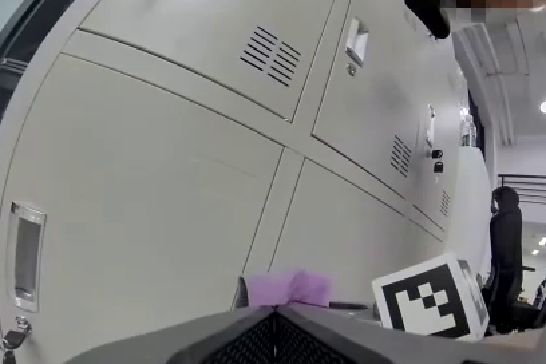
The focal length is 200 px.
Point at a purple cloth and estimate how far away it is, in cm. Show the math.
Pixel: (295, 287)
Edges: (245, 287), (331, 288)
Size in the image = sqrt((331 - 245)**2 + (288 - 287)**2) = 86 px
Physical size ~ 10.0 cm
Depth = focal length * physical size / size in the image = 200 * 10.0 / 86 = 23.3 cm
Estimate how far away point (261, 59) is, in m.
0.208
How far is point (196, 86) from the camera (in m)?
0.179
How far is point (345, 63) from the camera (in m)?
0.269
